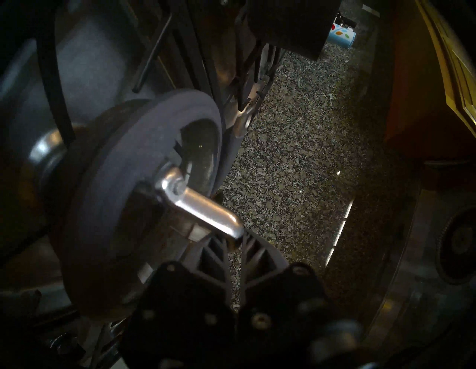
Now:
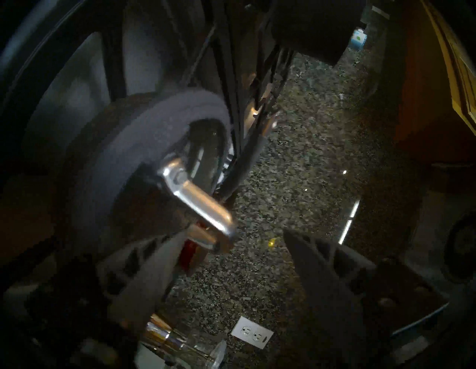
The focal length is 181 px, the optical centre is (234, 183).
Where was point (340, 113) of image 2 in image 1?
[330, 113]
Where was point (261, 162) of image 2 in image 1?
[250, 164]
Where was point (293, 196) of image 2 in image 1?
[282, 199]
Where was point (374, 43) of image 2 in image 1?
[364, 42]
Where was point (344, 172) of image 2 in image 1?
[335, 173]
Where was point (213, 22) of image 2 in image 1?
[170, 13]
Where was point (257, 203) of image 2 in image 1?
[246, 206]
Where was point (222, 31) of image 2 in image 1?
[183, 22]
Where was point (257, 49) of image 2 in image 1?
[234, 45]
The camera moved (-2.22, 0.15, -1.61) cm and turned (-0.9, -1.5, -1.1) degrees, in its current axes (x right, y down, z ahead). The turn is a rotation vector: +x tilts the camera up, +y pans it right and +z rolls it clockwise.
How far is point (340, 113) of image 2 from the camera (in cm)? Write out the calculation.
In image 1: (330, 113)
Lens distortion: too large to triangulate
Estimated depth ≈ 58.8 cm
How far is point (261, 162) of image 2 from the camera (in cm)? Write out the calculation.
In image 1: (250, 164)
Lens distortion: small
Corrected for the turn = (250, 164) rotated by (0.9, 1.5, 1.1) degrees = (255, 161)
Disparity in x = 255 − 261 = -6 px, too small to triangulate
Estimated depth ≈ 57.4 cm
